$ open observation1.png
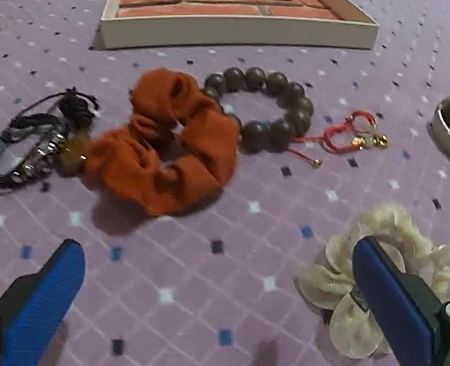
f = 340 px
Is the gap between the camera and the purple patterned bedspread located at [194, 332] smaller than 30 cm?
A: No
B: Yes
B
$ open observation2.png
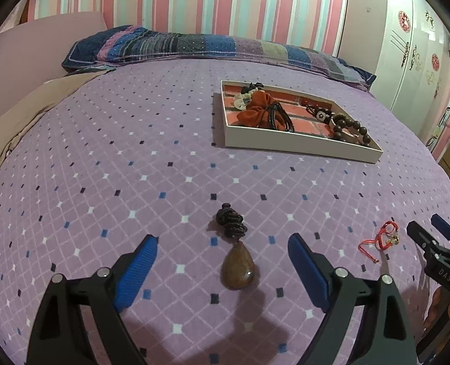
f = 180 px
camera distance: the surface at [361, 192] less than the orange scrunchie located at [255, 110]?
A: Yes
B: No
A
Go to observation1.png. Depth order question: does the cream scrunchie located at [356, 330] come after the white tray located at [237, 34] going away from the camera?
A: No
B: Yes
A
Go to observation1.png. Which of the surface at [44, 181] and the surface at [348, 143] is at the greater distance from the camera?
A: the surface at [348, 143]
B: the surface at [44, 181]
A
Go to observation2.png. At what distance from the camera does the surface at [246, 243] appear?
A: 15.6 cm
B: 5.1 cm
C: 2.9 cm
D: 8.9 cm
A
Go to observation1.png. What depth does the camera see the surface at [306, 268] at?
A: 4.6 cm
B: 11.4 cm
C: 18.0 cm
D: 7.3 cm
C
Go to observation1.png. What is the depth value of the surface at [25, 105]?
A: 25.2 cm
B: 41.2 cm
A
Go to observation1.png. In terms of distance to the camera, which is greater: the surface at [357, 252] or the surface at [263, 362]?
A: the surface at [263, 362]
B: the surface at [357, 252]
A
